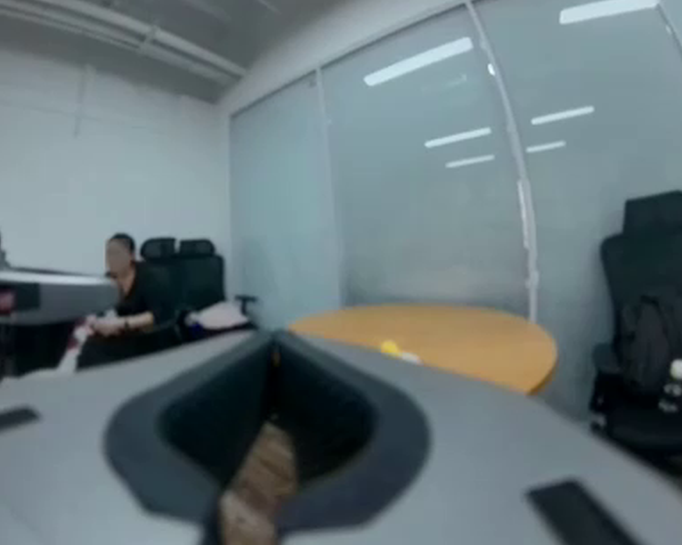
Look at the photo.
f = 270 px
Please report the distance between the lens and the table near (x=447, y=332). 104.1 centimeters
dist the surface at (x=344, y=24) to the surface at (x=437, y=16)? 66.9 centimeters
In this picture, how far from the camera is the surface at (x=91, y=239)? 137.2 centimeters
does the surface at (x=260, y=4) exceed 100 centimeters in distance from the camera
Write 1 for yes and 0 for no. 1
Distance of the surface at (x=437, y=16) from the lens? 112.6 centimeters
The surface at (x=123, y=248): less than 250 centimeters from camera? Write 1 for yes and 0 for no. 1
